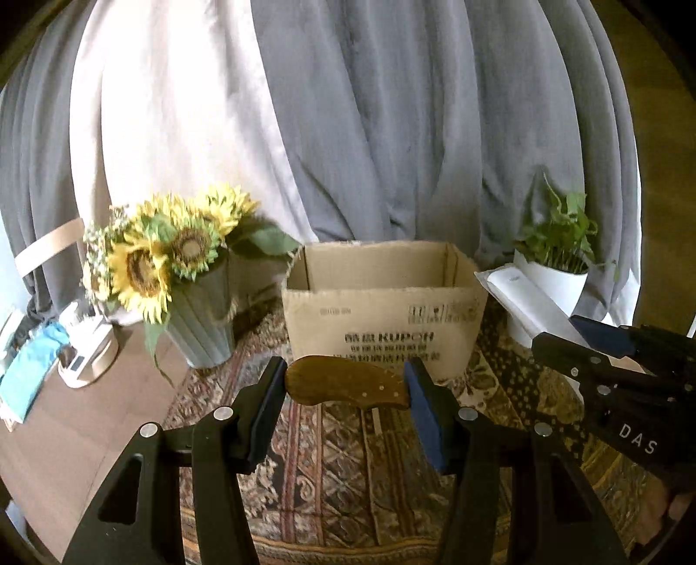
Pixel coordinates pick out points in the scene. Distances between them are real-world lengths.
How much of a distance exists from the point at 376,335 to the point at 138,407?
37.6 centimetres

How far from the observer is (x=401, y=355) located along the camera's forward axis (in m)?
0.31

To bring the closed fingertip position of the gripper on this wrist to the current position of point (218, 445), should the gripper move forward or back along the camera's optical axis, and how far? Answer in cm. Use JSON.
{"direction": "back", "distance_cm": 7.1}

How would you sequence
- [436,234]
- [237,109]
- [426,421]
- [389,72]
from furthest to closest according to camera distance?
[436,234], [237,109], [389,72], [426,421]

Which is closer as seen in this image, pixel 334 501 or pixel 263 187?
pixel 334 501

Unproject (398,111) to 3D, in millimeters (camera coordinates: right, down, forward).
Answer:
(80, -276, 329)

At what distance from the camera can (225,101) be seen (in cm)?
29.7

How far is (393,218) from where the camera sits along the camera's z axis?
0.44 metres

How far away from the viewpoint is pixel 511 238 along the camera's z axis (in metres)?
0.46

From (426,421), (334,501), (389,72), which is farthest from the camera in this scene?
(389,72)

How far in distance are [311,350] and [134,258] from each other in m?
0.23

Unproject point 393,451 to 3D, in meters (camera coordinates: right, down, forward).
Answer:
(0.053, 0.174, 0.255)

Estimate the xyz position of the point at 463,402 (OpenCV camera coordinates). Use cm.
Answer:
(15.3, 14.1, 30.3)

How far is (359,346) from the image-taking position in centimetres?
30.7

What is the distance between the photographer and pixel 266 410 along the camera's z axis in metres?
0.08

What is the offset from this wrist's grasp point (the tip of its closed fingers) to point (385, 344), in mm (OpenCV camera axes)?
(46, 23, 173)

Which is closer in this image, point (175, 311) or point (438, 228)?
point (175, 311)

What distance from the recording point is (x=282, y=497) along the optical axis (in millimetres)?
208

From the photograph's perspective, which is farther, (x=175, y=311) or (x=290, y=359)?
(x=290, y=359)

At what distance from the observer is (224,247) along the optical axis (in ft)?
1.19

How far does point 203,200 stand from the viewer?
309mm

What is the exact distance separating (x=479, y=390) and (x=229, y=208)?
0.42 m

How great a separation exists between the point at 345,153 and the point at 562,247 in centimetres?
36.4

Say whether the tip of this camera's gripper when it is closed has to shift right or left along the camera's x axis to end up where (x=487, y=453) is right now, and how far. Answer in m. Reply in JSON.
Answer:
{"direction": "right", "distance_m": 0.039}

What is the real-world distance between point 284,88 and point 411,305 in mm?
386

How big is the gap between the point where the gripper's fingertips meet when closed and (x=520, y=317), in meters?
0.11
